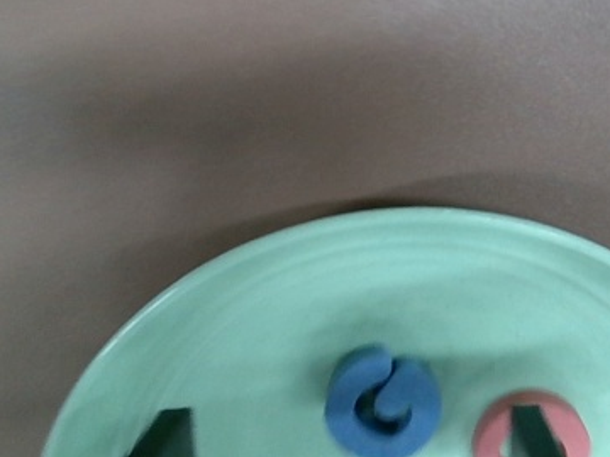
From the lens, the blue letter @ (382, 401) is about 180 mm away.
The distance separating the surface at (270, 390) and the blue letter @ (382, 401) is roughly 33 mm.
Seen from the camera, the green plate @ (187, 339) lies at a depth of 184 mm.
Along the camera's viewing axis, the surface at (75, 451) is 182 mm out.
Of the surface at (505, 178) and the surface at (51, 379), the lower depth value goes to the surface at (505, 178).
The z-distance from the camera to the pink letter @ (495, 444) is 186 mm.
